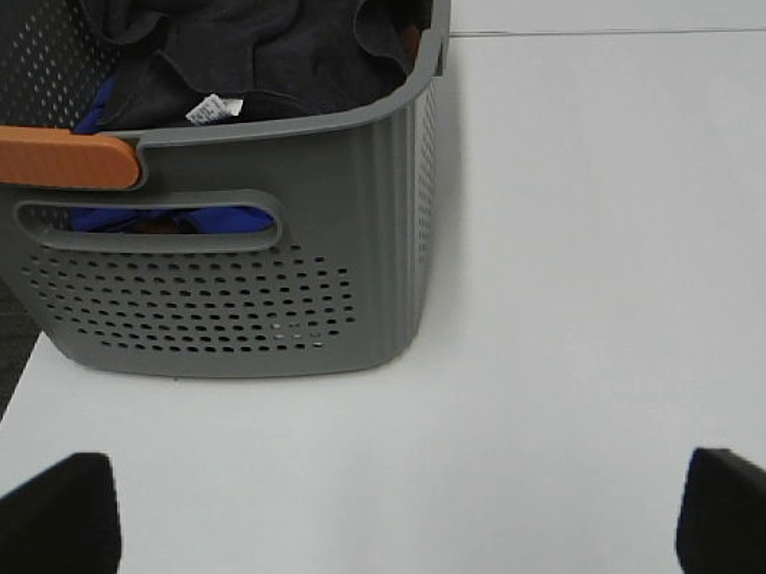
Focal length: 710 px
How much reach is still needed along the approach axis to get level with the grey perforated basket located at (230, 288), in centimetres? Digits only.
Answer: 24.5
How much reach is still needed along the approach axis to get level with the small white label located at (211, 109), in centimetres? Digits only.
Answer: 38.3
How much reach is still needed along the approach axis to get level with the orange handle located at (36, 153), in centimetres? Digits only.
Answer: 19.6
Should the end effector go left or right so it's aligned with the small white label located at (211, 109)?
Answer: left
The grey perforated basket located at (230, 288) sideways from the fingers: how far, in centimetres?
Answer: left: 8.3
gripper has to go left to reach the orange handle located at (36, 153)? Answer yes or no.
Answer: yes
